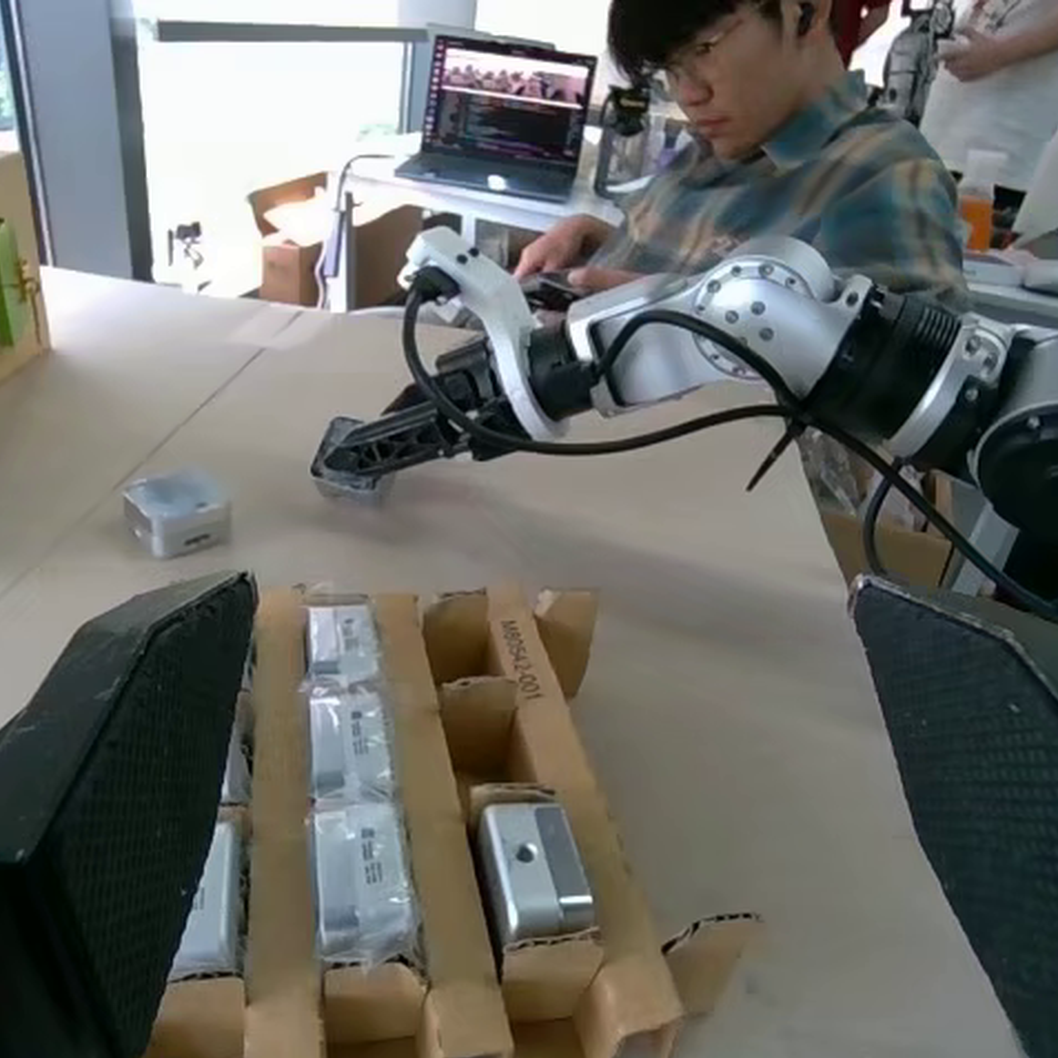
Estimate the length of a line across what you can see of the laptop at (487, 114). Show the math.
Actual span ≈ 26.8 cm
Edge pixels: (429, 105), (584, 131)
Span in pixels = sqrt((584 - 429)^2 + (131 - 105)^2) = 157 px
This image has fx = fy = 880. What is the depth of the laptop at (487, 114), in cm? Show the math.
Distance = focal length * actual span / span in pixels = 880 * 26.8 / 157 = 150.2 cm
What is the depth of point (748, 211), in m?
0.922
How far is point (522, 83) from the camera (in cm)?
142.7
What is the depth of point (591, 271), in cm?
89.2
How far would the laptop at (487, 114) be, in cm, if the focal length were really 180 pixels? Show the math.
Distance = focal length * actual span / span in pixels = 180 * 26.8 / 157 = 30.7 cm
